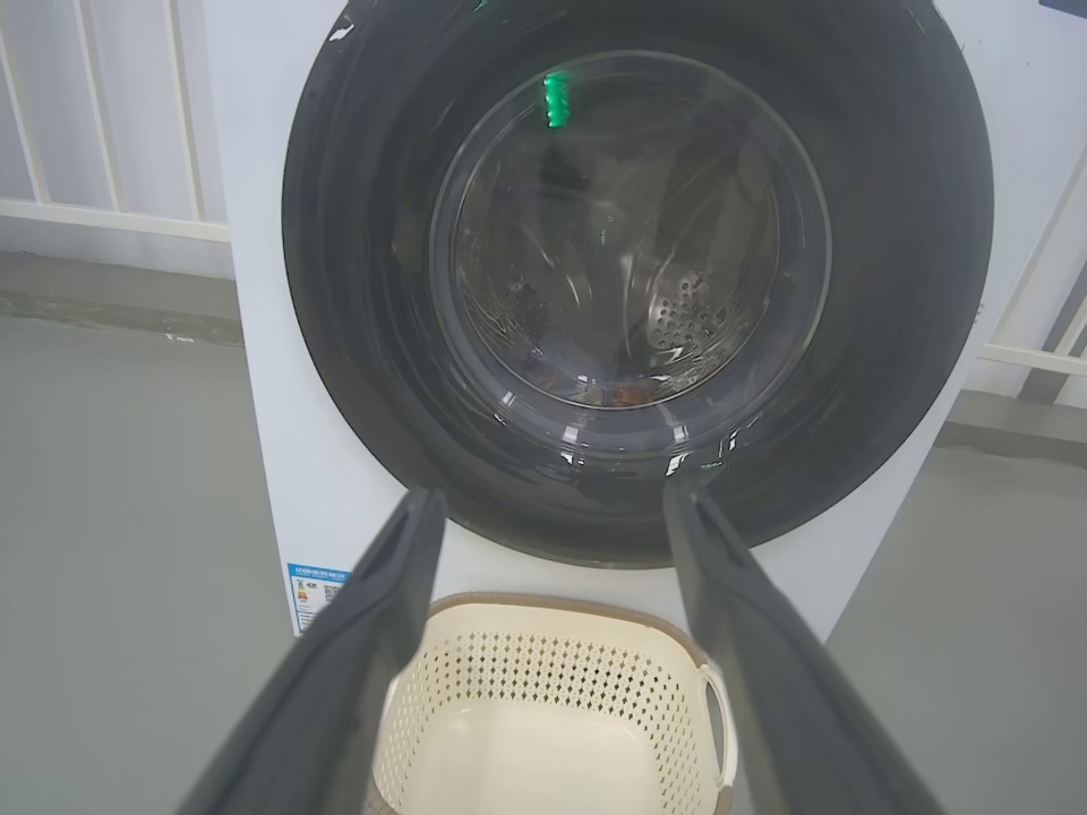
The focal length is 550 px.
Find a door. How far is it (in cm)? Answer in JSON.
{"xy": [356, 283], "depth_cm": 37.9}
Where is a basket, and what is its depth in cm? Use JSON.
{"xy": [549, 679], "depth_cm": 55.3}
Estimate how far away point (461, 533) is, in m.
0.51
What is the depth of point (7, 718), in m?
0.47
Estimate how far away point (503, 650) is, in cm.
53.9
